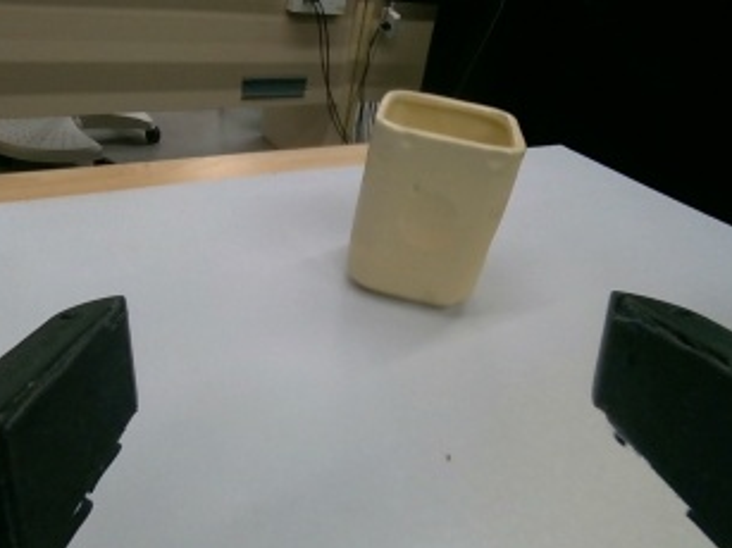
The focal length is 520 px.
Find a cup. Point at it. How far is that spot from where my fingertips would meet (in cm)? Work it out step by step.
Where the fingertips would meet: at (352, 320), depth ≈ 11.4 cm
Cup: at (447, 151), depth ≈ 26.8 cm
Forward = object depth - fingertip depth = 26.8 - 11.4 = 15.4 cm
Right of the fingertips ≈ 6.2 cm
Down from the fingertips ≈ -7.8 cm
Straight-line distance = sqrt(forward^2 + right^2 + down^2) = sqrt(15.4^2 + 6.2^2 + (-7.8)^2) = 18.3 cm
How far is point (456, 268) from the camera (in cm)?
30.6
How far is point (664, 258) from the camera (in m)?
0.431
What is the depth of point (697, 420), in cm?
7.1
